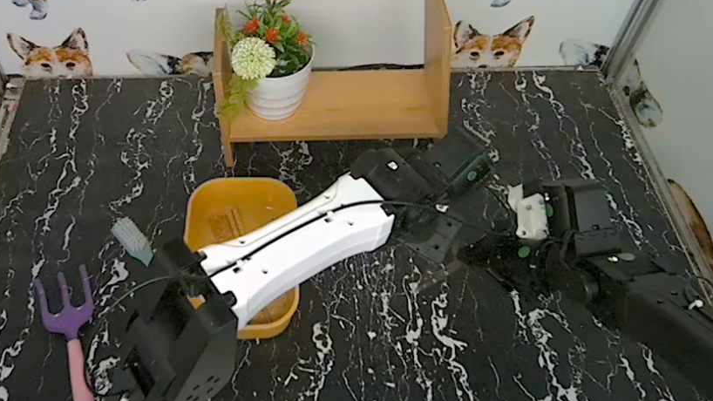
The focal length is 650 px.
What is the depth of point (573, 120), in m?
1.175
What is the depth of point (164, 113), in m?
1.193
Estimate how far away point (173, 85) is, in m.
1.234
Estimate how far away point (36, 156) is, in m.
1.129
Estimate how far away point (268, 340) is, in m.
0.912
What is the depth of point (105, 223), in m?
1.037
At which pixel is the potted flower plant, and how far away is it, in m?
(271, 50), 0.960 m
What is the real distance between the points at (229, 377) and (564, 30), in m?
0.963
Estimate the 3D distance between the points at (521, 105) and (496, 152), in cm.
12.9
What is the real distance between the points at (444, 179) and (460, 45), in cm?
64.5
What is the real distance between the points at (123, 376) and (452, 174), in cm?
36.9
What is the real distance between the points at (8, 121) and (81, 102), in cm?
13.6
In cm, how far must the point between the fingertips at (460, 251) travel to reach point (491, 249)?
11.0
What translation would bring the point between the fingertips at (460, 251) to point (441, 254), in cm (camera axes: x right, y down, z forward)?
-5.7, -2.0, -12.6
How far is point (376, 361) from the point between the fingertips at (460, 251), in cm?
19.0
